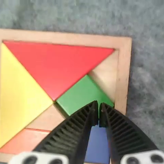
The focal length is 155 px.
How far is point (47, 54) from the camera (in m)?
0.137
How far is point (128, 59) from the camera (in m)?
0.130
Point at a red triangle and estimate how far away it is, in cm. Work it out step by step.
Position in the image: (55, 65)
Edges: (54, 100), (58, 44)
Span in the image = √((58 − 54)² + (100 − 44)²) = 56 px
Actual span ≈ 4.9 cm
Depth = focal length × actual span ÷ span in the image = 155 × 4.9 ÷ 56 = 13.6 cm
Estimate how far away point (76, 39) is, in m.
0.134
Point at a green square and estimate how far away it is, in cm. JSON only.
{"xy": [85, 95], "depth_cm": 13.7}
